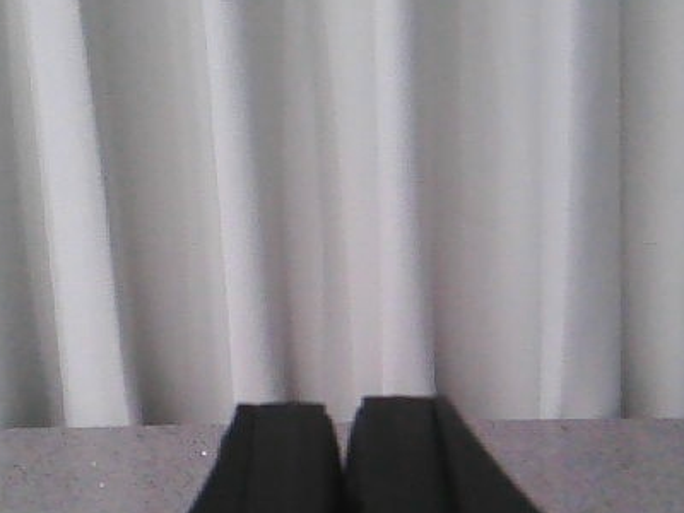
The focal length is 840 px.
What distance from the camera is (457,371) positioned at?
29.86 inches

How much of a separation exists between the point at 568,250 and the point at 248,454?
0.627 meters

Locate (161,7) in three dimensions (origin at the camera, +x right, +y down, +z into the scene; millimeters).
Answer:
(-146, -201, 674)

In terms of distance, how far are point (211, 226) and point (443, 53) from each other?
0.244 m

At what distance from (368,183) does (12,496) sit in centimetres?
36.8

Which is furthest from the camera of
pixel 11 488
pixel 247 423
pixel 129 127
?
pixel 129 127

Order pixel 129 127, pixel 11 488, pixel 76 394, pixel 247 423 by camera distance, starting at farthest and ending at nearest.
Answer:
pixel 76 394
pixel 129 127
pixel 11 488
pixel 247 423

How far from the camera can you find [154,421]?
76.6cm

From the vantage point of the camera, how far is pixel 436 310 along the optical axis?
0.739 metres

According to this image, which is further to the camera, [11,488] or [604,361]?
[604,361]

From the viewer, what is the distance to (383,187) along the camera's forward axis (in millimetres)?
689

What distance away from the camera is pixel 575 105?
0.656m

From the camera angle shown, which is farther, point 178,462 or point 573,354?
point 573,354

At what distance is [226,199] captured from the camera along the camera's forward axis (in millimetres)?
697

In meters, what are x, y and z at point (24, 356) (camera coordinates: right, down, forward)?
(-0.297, 0.093, 0.787)

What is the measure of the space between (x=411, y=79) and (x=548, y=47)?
108 millimetres

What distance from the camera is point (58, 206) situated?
708 mm

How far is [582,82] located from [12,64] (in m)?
0.460

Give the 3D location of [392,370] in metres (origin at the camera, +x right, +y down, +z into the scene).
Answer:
(0.044, 0.099, 0.735)

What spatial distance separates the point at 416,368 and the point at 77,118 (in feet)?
1.160

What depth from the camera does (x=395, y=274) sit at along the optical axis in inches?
27.98

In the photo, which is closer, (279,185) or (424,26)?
(424,26)

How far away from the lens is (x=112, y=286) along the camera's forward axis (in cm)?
72.3
